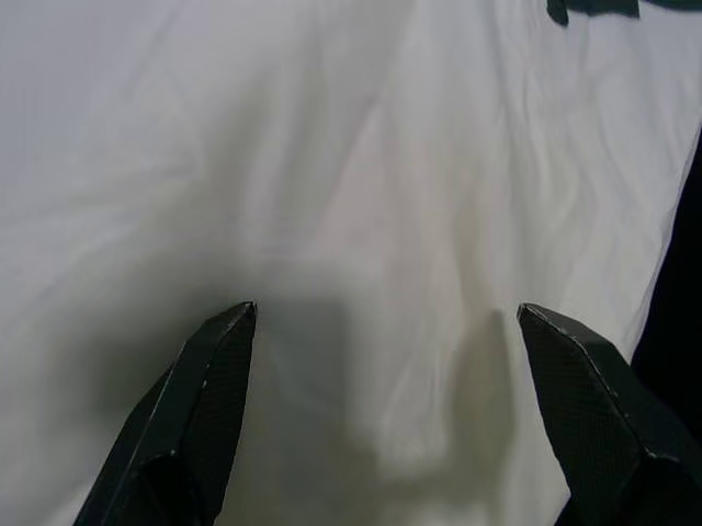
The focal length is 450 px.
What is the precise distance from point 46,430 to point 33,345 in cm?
1.6

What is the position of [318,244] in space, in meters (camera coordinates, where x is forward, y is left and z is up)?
(0.113, 0.008, 0.003)

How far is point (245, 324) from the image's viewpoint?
0.092 meters

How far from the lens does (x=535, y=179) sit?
0.165 metres

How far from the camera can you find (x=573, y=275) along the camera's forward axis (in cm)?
16.2

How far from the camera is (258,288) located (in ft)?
0.350

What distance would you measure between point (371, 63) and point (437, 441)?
0.368ft

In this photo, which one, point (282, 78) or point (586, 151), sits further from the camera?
point (586, 151)

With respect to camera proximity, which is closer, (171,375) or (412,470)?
(171,375)

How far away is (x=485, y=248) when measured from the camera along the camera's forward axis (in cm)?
14.0

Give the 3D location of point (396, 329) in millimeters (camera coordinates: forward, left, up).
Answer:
(123, -13, -20)

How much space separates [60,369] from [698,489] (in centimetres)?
10.6

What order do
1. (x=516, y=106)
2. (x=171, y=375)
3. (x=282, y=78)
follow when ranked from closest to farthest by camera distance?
(x=171, y=375) → (x=282, y=78) → (x=516, y=106)

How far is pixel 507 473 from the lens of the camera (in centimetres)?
13.1

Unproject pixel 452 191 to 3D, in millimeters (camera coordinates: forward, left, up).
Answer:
(140, -33, 21)

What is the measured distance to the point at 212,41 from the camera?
0.322ft

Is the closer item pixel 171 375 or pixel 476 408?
pixel 171 375

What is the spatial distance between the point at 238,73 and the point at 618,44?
194 mm

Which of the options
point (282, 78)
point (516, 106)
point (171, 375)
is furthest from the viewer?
point (516, 106)

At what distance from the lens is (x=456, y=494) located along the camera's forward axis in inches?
5.02

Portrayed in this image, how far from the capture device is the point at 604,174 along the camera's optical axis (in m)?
0.185

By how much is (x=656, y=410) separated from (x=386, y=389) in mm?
65
